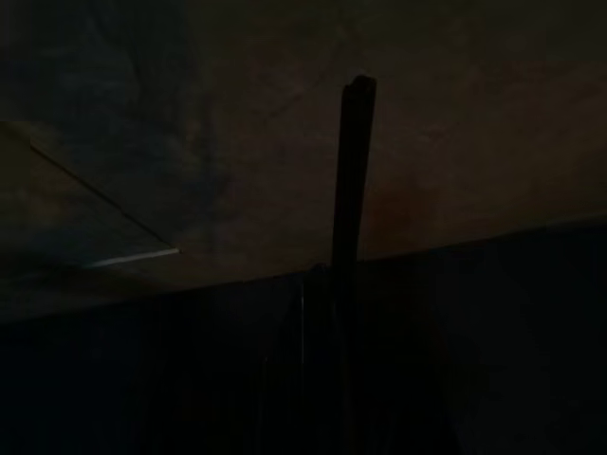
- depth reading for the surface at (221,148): 223 mm
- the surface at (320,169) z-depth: 276 mm
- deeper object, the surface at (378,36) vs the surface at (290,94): the surface at (290,94)
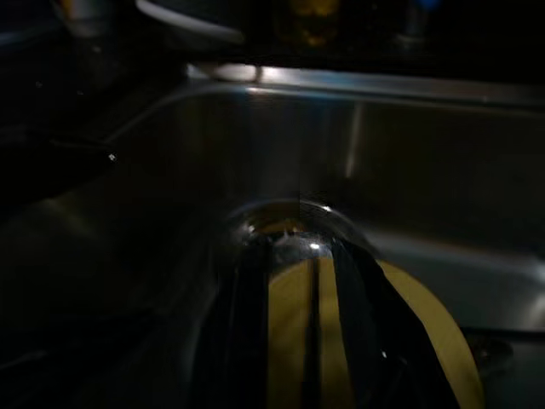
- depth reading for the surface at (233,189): 440 mm
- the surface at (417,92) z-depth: 341 mm
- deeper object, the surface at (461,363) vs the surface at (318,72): the surface at (318,72)
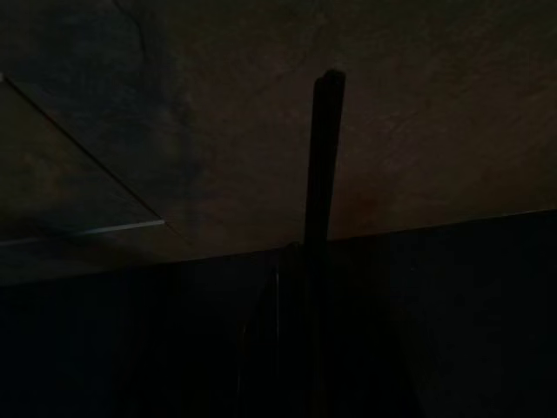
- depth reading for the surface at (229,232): 525 mm
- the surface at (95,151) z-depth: 243 mm
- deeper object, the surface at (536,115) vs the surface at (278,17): the surface at (536,115)
